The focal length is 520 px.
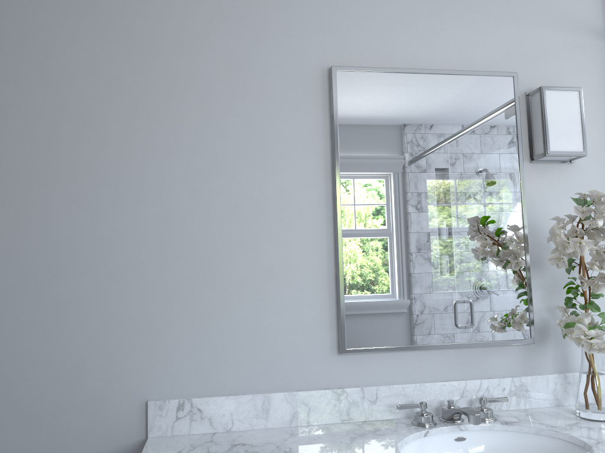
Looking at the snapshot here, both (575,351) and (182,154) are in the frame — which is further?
(575,351)

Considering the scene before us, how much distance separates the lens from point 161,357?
1.65 meters

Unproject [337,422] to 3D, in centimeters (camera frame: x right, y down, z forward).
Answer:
(11, 64, 170)

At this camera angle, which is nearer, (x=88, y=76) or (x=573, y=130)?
(x=88, y=76)

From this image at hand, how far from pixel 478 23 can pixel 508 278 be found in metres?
0.94

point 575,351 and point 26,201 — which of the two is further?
point 575,351

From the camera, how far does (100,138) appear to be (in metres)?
1.69

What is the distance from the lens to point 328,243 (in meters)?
1.77

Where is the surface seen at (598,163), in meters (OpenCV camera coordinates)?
(1.11, -0.24, 1.96)

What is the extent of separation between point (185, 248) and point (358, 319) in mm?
613

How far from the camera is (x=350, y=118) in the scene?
5.90 feet

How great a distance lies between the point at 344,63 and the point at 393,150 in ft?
1.15

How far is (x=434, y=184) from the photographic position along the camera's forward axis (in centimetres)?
182

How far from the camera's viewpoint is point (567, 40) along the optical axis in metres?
1.99

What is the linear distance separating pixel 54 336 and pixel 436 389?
48.9 inches

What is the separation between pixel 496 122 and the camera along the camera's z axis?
1.88 metres

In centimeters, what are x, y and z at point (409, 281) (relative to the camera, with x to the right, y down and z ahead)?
(36, 19, 178)

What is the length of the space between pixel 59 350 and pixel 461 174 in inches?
56.7

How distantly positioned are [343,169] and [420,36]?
1.92ft

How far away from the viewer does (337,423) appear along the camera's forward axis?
1.70m

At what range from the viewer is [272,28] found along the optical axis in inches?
71.3
